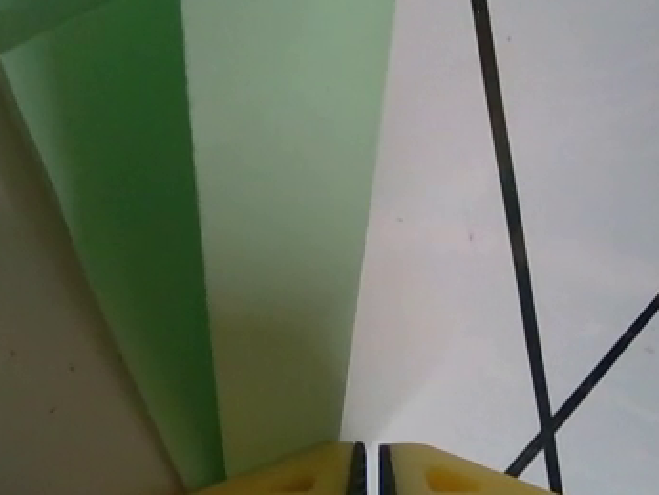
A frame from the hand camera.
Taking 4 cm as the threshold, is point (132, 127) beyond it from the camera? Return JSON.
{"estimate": true}
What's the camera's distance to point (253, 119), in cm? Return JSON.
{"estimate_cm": 7.9}
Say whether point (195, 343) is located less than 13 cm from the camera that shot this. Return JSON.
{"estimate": true}
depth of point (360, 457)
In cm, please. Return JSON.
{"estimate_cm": 8.7}
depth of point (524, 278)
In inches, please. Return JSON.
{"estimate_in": 4.9}
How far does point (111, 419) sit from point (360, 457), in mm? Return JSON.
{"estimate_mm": 28}
